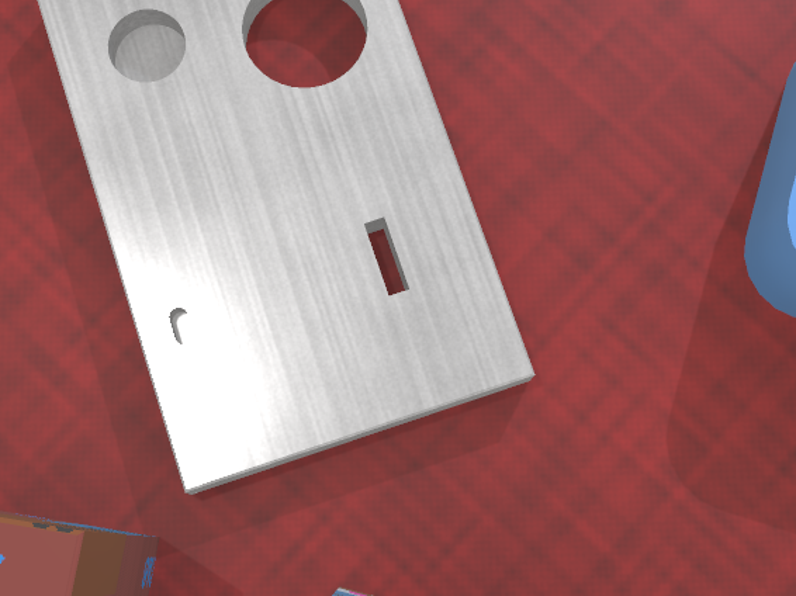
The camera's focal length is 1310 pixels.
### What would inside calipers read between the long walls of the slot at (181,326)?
About 4 mm

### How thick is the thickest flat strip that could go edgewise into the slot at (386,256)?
About 5 mm

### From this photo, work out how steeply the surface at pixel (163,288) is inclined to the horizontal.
About 0°

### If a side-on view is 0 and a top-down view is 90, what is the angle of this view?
About 79°

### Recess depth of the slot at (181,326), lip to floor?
About 5 mm

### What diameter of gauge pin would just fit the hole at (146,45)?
About 17 mm

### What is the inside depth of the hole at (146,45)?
About 9 mm

